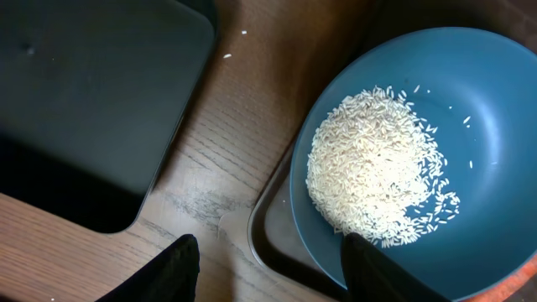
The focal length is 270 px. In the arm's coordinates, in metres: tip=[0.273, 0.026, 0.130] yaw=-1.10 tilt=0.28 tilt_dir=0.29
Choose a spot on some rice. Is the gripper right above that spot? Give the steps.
Rice: at (375, 162)
Where the gripper would land: (261, 160)
Error right in the image ≈ 0.093 m
Error up in the image ≈ 0.001 m
Image right, in the arm's axes = (cos(yaw), sin(yaw)) = (cos(-1.10), sin(-1.10)) = (0.454, -0.891)
Image up, in the arm's axes = (-sin(yaw), cos(yaw)) = (0.891, 0.454)
Move = error right × image right + error up × image up = 0.093 × (0.454, -0.891) + 0.001 × (0.891, 0.454) = (0.043, -0.082) m
Target = tip + move = (0.273, 0.026) + (0.043, -0.082) = (0.316, -0.056) m
Length of the move = √(0.043² + (-0.082)²) = 0.093 m
Lined up (within 0.02 m)? 0.093 ≥ 0.02, so no
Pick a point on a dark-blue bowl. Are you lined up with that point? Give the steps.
Dark-blue bowl: at (466, 64)
Where the gripper would land: (261, 160)
Error right in the image ≈ 0.149 m
Error up in the image ≈ 0.078 m
Image right, in the arm's axes = (cos(yaw), sin(yaw)) = (cos(-1.10), sin(-1.10)) = (0.454, -0.891)
Image up, in the arm's axes = (-sin(yaw), cos(yaw)) = (0.891, 0.454)
Move = error right × image right + error up × image up = 0.149 × (0.454, -0.891) + 0.078 × (0.891, 0.454) = (0.137, -0.097) m
Target = tip + move = (0.273, 0.026) + (0.137, -0.097) = (0.410, -0.071) m
Length of the move = √(0.137² + (-0.097)²) = 0.168 m
Lined up (within 0.02 m)? 0.168 ≥ 0.02, so no
